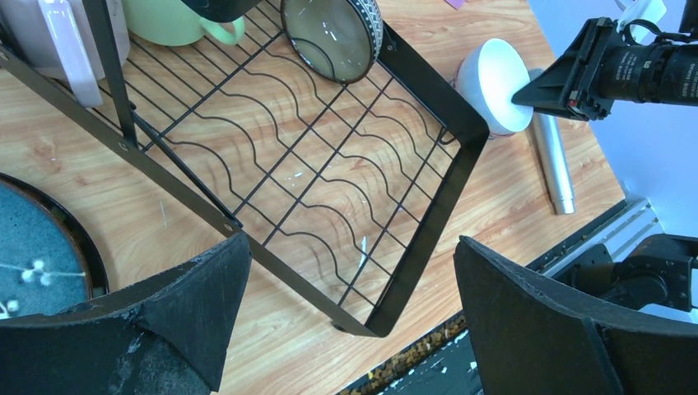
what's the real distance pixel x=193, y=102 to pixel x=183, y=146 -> 46 millimeters.
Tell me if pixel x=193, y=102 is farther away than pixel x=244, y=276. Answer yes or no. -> Yes.
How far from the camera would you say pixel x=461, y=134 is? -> 452 millimeters.
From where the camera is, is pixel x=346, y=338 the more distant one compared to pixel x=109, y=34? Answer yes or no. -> Yes.
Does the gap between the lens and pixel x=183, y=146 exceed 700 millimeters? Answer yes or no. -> No.
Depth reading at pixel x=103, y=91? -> 300 millimeters.
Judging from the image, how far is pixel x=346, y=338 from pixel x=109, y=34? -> 300 millimeters.
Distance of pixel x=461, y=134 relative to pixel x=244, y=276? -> 376 millimeters.
